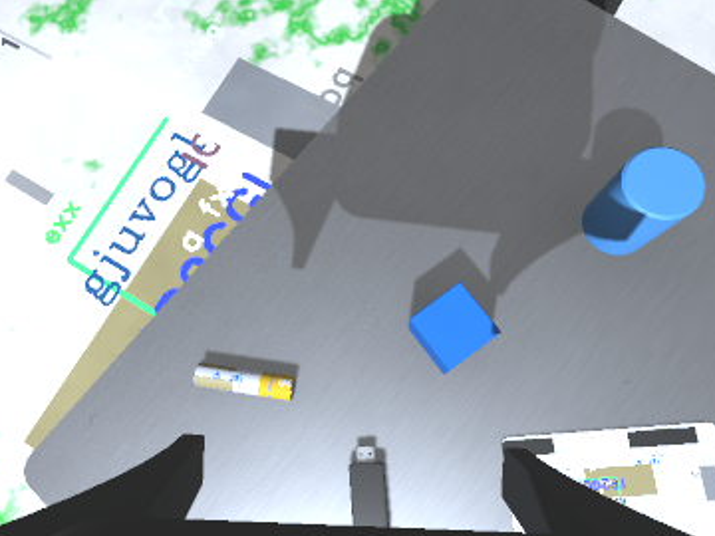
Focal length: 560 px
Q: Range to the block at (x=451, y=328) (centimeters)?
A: Estimated at 22 cm.
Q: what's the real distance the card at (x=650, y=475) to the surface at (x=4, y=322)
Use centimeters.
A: It's about 30 cm.
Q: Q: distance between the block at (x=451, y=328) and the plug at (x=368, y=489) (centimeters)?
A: I'd say 7 cm.
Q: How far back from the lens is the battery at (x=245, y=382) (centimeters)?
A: Depth: 24 cm.
